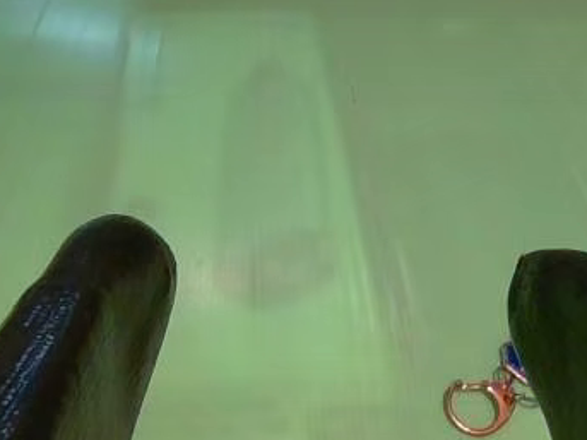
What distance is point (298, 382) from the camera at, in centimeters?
30.1 centimeters
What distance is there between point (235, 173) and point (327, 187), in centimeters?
5.1 centimeters
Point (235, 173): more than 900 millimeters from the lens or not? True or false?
False
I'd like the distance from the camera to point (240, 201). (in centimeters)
37.3 centimeters
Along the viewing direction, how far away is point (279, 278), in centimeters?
33.8 centimeters
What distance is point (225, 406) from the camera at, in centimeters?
29.2 centimeters
